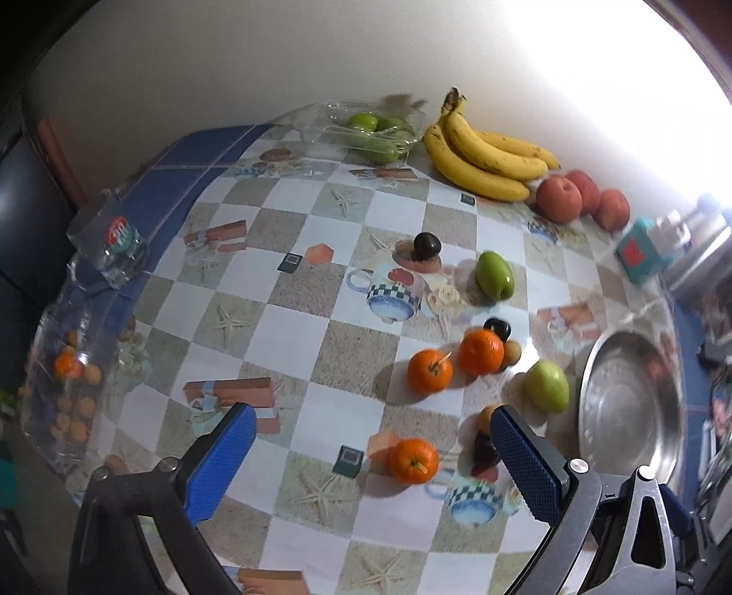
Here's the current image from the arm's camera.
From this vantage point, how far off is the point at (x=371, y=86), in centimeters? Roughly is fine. Approximately 35 cm.
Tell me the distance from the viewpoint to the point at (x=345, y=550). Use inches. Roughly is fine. Approximately 7 in.
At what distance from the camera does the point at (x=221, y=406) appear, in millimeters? Approximately 219 mm.
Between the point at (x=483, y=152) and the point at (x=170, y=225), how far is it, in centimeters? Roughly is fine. Approximately 45 cm.
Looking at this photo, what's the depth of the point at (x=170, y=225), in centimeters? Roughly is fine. Approximately 31 cm.
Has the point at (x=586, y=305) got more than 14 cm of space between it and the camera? Yes.
